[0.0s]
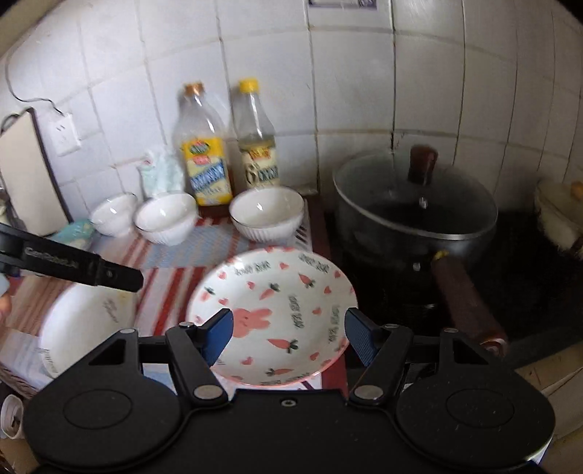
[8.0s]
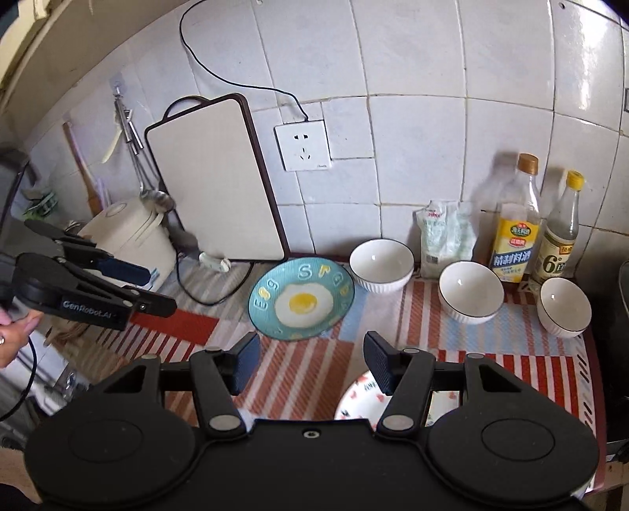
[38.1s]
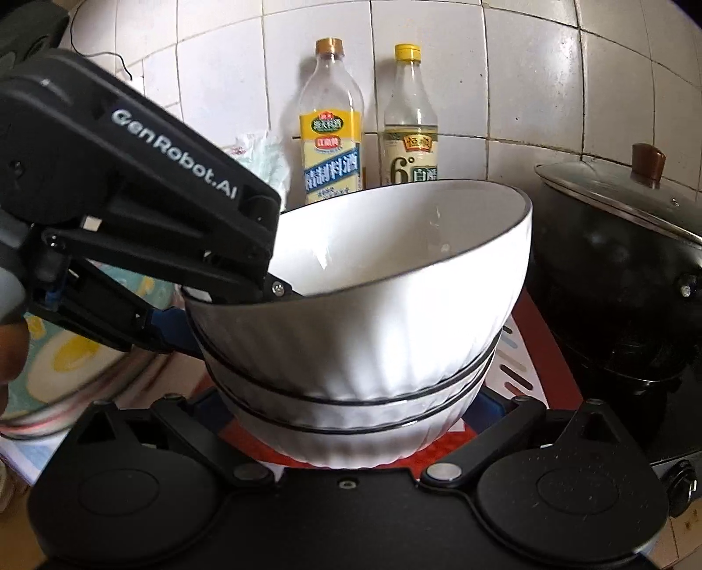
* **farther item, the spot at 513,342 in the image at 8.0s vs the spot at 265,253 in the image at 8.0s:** The spot at 265,253 in the image at 8.0s
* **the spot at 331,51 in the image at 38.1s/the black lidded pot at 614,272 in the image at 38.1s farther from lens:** The spot at 331,51 in the image at 38.1s
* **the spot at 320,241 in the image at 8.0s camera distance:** 62 cm
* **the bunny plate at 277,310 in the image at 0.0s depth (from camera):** 33 cm
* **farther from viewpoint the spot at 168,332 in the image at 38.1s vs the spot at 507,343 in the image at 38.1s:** The spot at 507,343 in the image at 38.1s
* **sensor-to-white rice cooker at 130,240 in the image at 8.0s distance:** 55 cm
